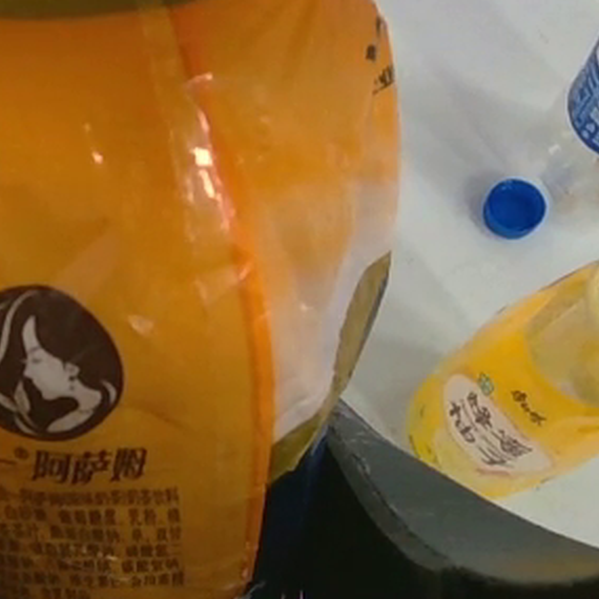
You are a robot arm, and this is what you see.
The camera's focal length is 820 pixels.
To shift the view from the bottle at x=108, y=190 toward the blue cap at x=513, y=207, should the camera pan left or right? -> Right
In a re-render with exponential distance fog, which would show weaker contrast, the bottle at x=108, y=190 or the blue cap at x=513, y=207? -> The blue cap
